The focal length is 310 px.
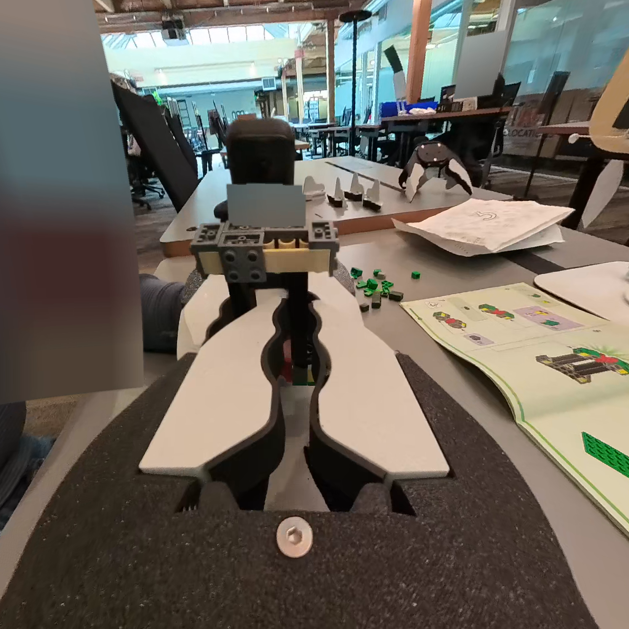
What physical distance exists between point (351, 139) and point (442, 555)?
5196 mm

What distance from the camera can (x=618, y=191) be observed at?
3283 millimetres

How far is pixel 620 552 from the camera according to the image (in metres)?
0.168

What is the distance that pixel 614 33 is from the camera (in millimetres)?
3472

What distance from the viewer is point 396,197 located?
77.5 centimetres

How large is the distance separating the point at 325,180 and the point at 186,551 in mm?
1136

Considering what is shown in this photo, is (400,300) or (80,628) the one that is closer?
(80,628)

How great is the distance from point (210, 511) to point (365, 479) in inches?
1.26

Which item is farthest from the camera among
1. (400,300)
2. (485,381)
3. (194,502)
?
(400,300)

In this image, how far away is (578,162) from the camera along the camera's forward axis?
4.007 metres

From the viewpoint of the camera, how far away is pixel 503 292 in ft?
1.334

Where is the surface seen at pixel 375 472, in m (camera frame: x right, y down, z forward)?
(0.012, 0.032, 0.063)

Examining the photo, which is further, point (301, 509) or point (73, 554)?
point (301, 509)

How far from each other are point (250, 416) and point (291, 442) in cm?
17.4

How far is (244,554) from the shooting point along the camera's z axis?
0.149 ft

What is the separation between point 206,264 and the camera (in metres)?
0.111

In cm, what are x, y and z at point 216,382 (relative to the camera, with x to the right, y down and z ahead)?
(-2.7, 1.9, 8.2)

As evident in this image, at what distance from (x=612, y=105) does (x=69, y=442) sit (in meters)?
0.654

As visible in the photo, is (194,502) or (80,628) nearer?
(80,628)

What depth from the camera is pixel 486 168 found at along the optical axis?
304.4 cm

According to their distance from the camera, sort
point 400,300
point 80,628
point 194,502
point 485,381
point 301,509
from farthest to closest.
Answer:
point 400,300, point 485,381, point 301,509, point 194,502, point 80,628

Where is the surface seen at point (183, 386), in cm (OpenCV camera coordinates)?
(-3.5, 1.9, 8.0)

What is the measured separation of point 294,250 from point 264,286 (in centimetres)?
3.4
